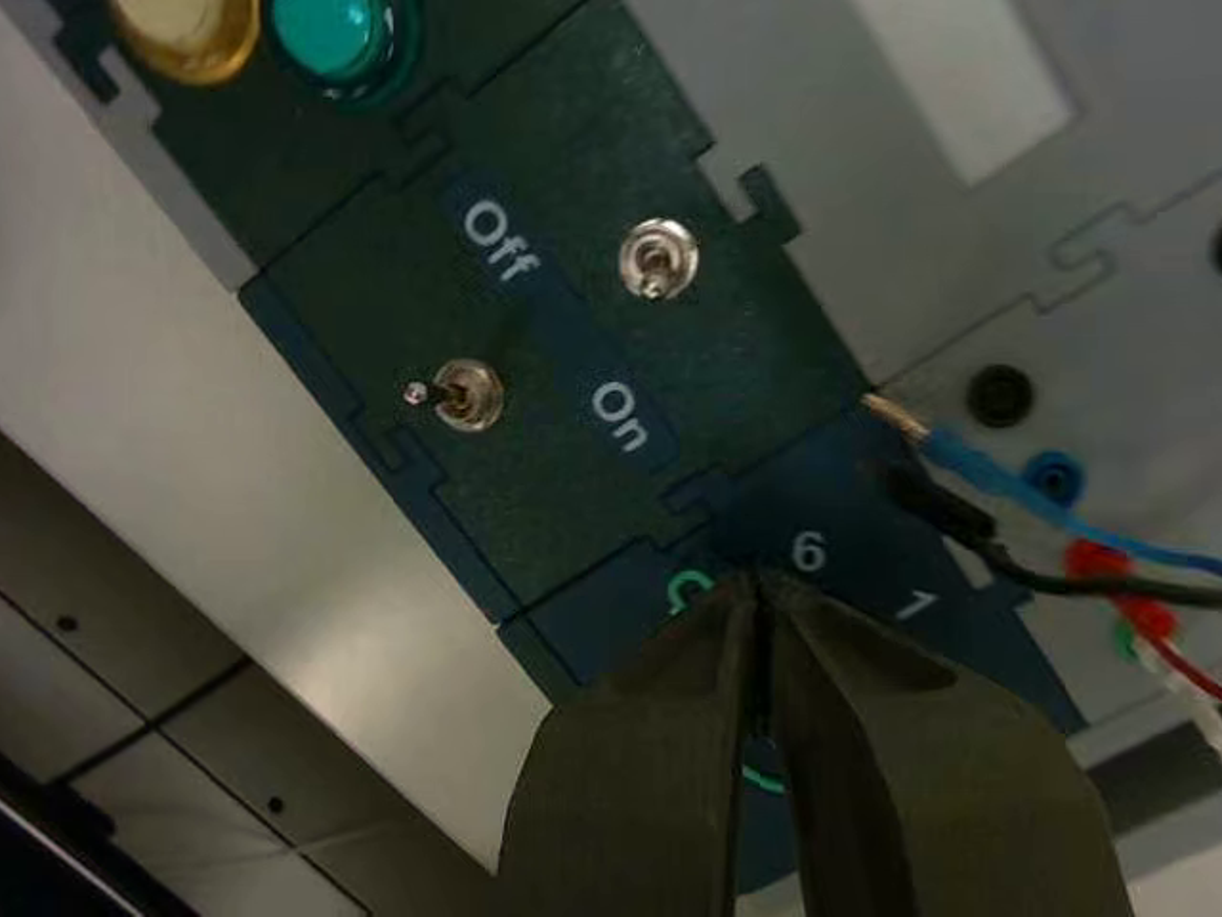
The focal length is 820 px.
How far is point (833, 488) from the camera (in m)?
0.18
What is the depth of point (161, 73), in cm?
17.3
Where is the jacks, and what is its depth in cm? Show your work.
Pixel: (997, 396)
Endpoints: (975, 420), (1022, 373)
Size in pixels = √((1022 - 975)² + (420 - 373)²) = 66 px
Real size ≈ 1.4 cm
Depth = focal length × real size / size in pixels = 820 × 1.4 / 66 = 17.4 cm
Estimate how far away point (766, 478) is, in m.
0.19
